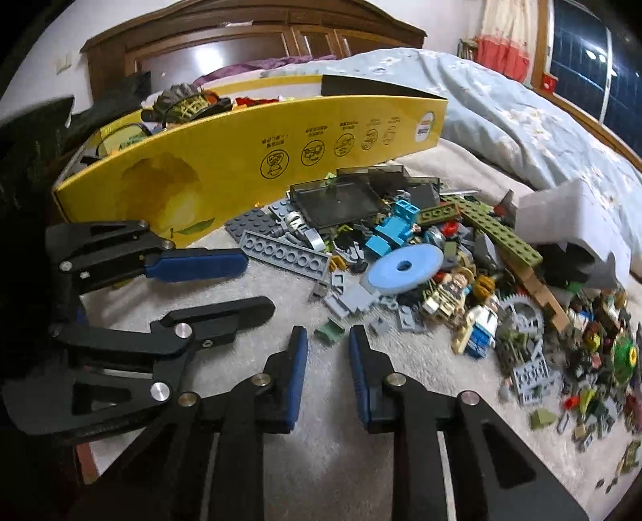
(1) Work out which of the yellow box at pixel (248, 160) and the spot at (276, 417) is closer to the camera.
Solution: The closer one is the spot at (276, 417).
(2) Now determine: the spot at (305, 180) or the spot at (405, 386), which is farther from the camera?
Solution: The spot at (305, 180), it's more distant.
(3) How far from the camera would you say the spot at (184, 405) is?
Solution: Close to 5.8 centimeters.
(4) Need depth of the spot at (211, 254) from the camera.
Solution: About 12.6 centimeters from the camera.
